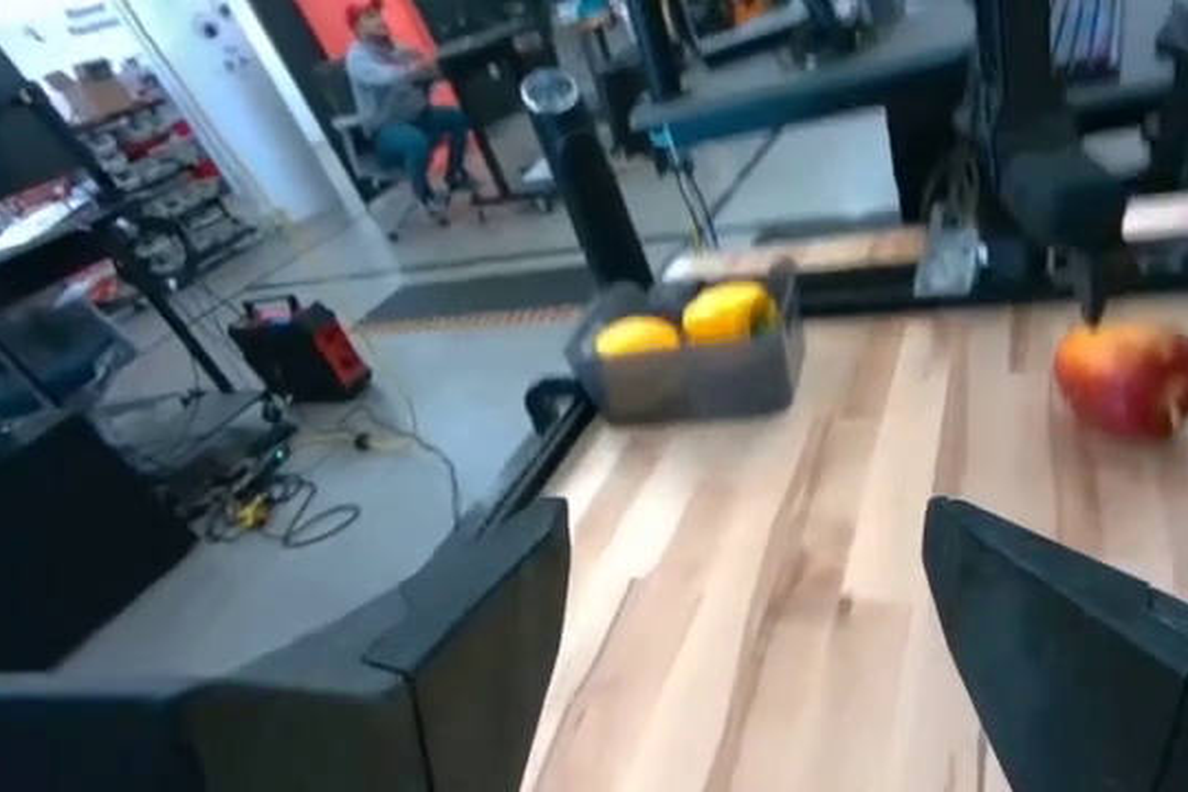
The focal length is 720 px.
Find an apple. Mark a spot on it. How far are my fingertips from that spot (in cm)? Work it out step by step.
Where the fingertips would meet: at (752, 527), depth ≈ 11.0 cm
Apple: at (1131, 381), depth ≈ 42.9 cm
Forward = object depth − fingertip depth = 42.9 − 11.0 = 31.9 cm
Right of the fingertips ≈ 26.0 cm
Down from the fingertips ≈ -3.2 cm
Straight-line distance = √(forward² + right² + down²) = √(31.9² + 26.0² + (-3.2)²) = 41.3 cm
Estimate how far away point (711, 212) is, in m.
3.44
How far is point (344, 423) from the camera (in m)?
2.77
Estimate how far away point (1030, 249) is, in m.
0.61
